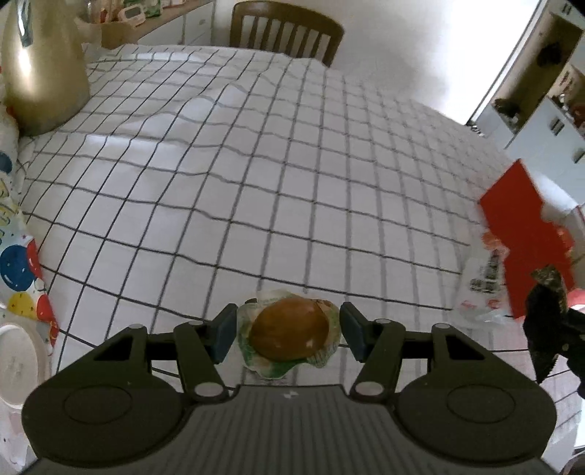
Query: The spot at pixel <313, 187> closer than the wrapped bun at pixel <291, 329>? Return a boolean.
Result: False
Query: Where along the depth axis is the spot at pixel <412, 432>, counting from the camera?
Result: It's 4.2 cm away.
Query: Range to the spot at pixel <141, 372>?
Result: Its depth is about 6.1 cm.
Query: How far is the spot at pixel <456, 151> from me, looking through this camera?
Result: Roughly 44.1 cm from the viewpoint.
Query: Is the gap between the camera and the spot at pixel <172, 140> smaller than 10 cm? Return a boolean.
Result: False
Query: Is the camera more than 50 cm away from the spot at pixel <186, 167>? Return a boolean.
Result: False
